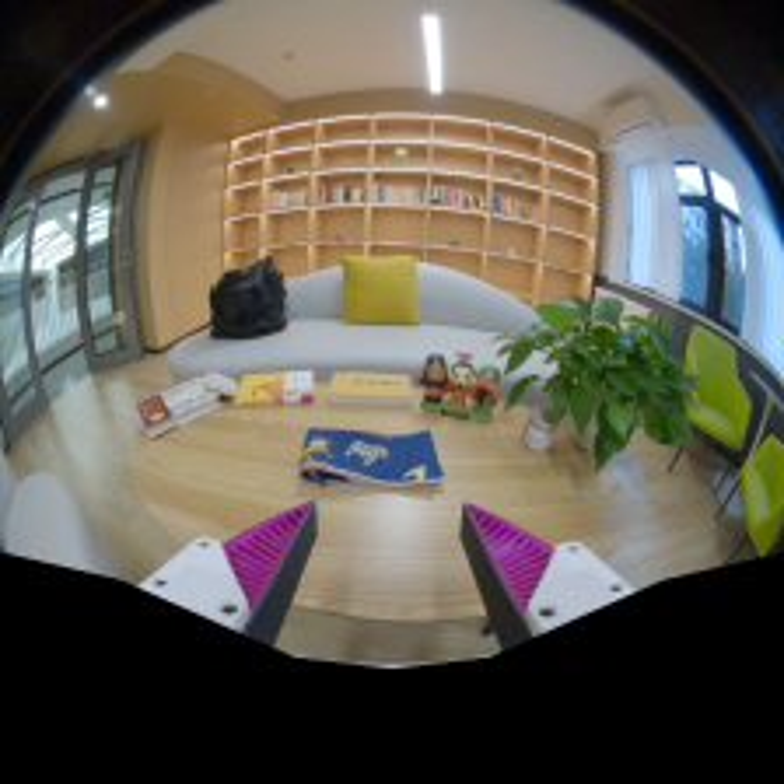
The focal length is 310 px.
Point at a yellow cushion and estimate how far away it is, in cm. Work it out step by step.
Position in the image: (376, 288)
Opposite edges: (344, 290), (414, 290)
Size in the image = 414 - 344 = 70 px
Actual size ≈ 36.2 cm
Distance = focal length × actual size / size in the image = 310 × 36.2 / 70 = 160.3 cm
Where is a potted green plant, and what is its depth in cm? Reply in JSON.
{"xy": [617, 372], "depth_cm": 41.3}
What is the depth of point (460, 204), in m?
2.54
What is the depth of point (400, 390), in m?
0.76
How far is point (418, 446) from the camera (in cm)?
57.5
